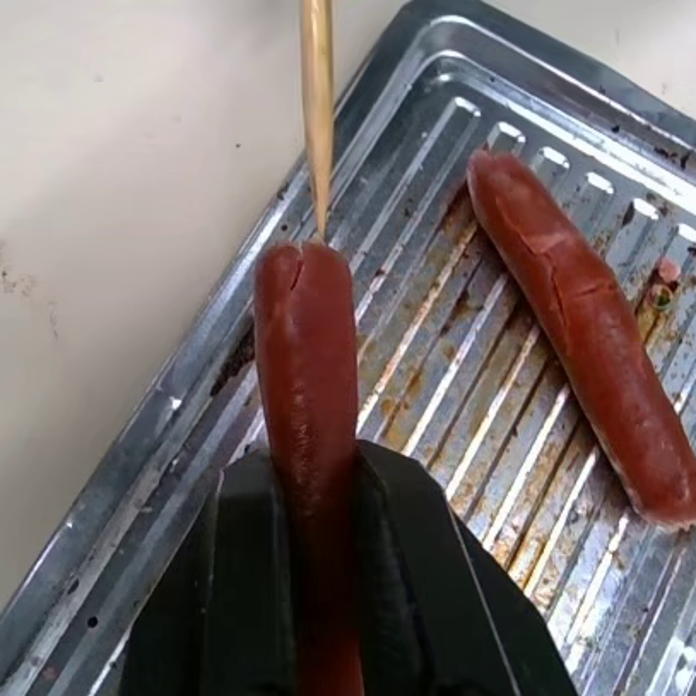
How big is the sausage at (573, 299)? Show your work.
True span ≈ 9.4 cm
Edge pixels: (495, 155), (695, 523)
Apparent span = sqrt((695 - 495)^2 + (523 - 155)^2) = 419 px
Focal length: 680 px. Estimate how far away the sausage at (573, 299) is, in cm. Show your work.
Distance = focal length * true span / apparent span = 680 * 9.4 / 419 = 15.3 cm
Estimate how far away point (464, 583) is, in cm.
6.4
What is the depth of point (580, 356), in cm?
15.2
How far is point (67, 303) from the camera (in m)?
0.158
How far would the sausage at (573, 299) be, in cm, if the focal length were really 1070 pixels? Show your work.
Distance = focal length * true span / apparent span = 1070 * 9.4 / 419 = 24.0 cm
